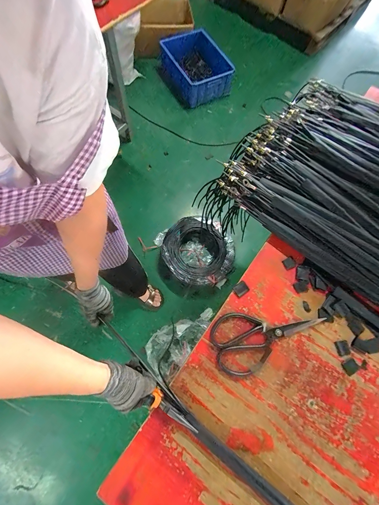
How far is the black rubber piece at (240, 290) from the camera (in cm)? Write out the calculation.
Edges: (234, 294), (246, 284)
Physical size ≈ 3.3 cm
Size in pixels = sqrt((246 - 234)^2 + (294 - 284)^2) = 16 px
Focal length ≈ 230 px
Depth = focal length * physical size / size in pixels = 230 * 3.3 / 16 = 47.4 cm
